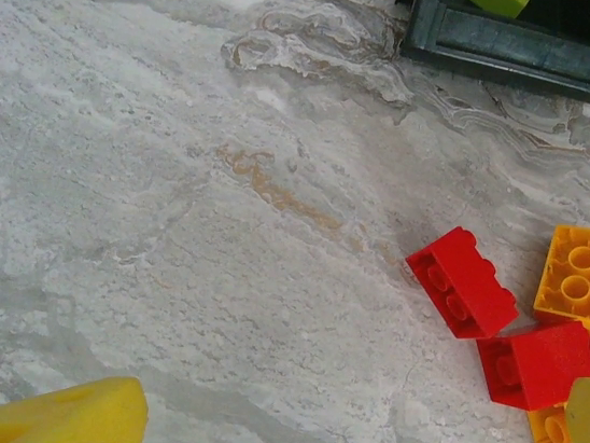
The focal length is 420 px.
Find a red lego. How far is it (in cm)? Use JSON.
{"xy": [475, 306], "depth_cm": 18.4}
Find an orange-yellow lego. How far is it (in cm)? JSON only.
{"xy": [585, 263], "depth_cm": 21.0}
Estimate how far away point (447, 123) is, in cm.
23.8
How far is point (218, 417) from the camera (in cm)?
18.1
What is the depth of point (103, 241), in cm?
18.7
